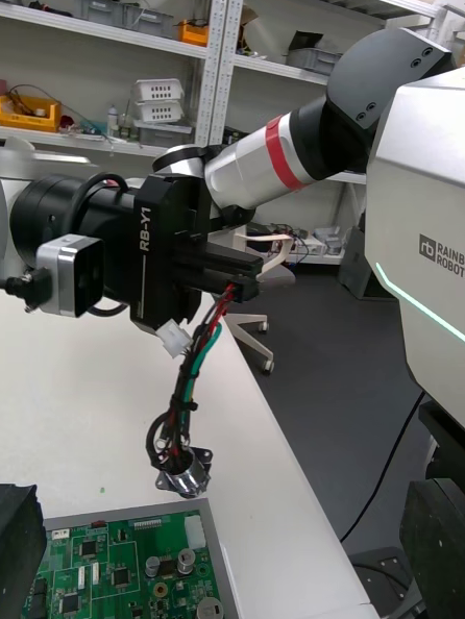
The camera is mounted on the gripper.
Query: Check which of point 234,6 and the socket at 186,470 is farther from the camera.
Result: My answer is point 234,6.
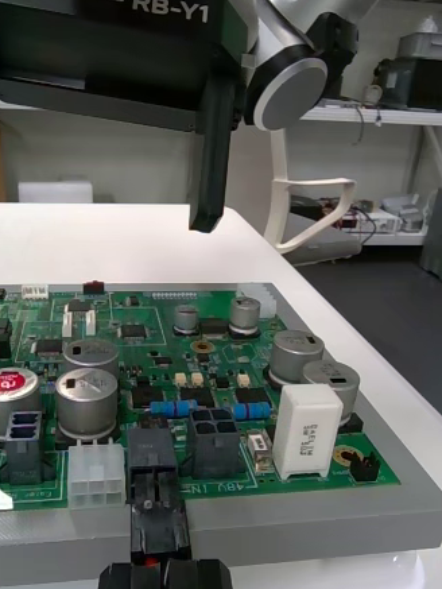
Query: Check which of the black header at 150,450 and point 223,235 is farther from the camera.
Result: My answer is point 223,235.
